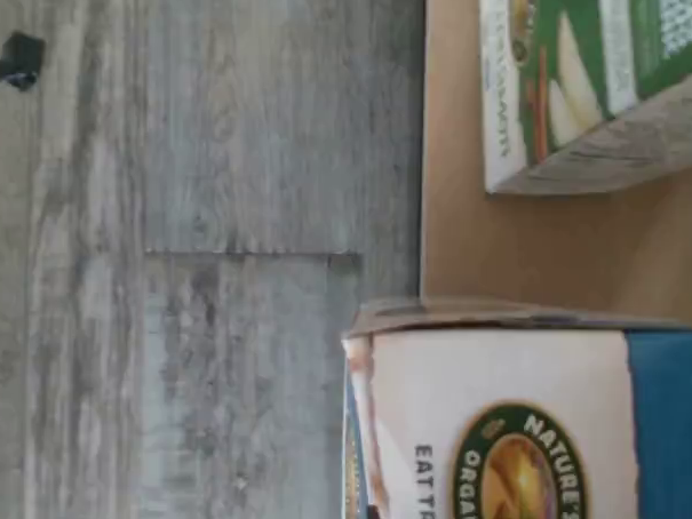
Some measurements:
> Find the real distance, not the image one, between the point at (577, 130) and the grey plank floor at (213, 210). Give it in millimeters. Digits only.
258
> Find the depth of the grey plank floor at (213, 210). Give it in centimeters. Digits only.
42.2
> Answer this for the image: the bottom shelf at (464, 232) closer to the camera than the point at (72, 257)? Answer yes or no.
Yes
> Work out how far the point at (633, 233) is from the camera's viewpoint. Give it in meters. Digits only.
0.339
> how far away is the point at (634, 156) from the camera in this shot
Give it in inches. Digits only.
9.0
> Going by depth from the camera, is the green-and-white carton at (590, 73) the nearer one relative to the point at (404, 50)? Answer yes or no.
Yes
